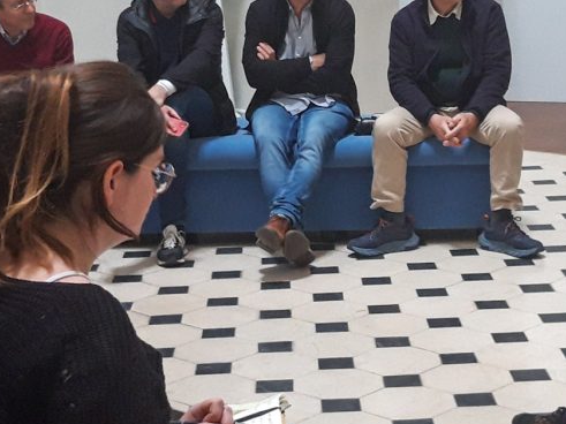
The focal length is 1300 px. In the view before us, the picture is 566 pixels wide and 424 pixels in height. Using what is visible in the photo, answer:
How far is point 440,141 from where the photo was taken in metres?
6.39

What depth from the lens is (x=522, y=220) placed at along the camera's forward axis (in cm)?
691

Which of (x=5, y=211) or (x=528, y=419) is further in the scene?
(x=528, y=419)

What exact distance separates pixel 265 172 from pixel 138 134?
4373 millimetres

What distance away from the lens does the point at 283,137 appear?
255 inches

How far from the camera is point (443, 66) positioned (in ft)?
21.3

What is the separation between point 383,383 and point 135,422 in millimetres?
2949

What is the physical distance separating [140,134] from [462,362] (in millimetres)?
3111

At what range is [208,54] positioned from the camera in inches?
261

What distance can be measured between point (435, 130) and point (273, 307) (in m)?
1.28

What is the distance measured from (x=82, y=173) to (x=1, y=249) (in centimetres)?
17

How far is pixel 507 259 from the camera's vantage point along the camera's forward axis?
625cm

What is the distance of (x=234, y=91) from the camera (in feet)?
31.7

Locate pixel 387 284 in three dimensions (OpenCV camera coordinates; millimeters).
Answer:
(479, 328, 5949)

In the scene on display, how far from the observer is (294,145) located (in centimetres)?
654

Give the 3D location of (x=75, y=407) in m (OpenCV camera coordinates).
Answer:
(-0.29, 0.27, 1.83)

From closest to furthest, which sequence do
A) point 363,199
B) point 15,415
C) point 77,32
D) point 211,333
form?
1. point 15,415
2. point 211,333
3. point 363,199
4. point 77,32

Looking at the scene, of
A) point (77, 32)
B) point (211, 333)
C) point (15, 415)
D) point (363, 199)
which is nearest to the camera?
point (15, 415)

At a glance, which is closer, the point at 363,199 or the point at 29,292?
the point at 29,292

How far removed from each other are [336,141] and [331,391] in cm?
211

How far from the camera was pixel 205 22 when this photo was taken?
6.74 m

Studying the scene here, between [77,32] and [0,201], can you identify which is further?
[77,32]

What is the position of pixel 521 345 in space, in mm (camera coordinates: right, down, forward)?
(926, 515, 5072)
